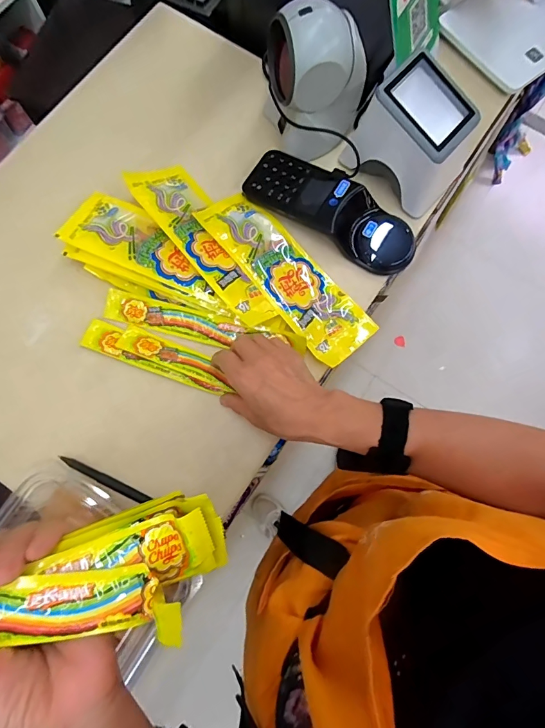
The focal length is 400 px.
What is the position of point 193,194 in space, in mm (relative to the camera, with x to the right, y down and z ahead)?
(-97, -207, 484)

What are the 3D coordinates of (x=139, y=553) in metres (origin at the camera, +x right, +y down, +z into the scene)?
(-0.078, 0.111, 0.232)

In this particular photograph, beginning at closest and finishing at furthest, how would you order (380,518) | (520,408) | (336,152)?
(380,518), (336,152), (520,408)

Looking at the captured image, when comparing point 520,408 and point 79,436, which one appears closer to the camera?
point 79,436

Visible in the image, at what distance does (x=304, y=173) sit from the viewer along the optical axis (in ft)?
1.58

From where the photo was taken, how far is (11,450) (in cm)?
43.0

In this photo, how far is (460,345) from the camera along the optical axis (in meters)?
1.36

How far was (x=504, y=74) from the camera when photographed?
534 millimetres

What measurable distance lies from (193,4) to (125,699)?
2.612 feet

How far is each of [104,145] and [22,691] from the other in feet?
1.94

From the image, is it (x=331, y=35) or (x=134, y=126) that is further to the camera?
(x=134, y=126)

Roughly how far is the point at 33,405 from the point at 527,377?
1.54 metres

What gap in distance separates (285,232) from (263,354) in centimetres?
17.9

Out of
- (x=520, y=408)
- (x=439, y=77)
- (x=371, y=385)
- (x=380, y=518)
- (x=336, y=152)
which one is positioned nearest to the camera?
(x=380, y=518)

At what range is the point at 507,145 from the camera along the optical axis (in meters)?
1.48

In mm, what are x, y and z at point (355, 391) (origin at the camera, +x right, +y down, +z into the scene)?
(273, 92, 1299)

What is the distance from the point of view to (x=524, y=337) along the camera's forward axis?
4.699ft

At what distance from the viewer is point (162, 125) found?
560 millimetres

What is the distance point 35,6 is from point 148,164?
3.264 feet

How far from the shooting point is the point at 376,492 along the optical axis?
1.464 feet

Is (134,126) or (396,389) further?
(396,389)

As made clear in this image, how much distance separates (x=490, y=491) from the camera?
313mm

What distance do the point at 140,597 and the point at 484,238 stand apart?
1.64 m
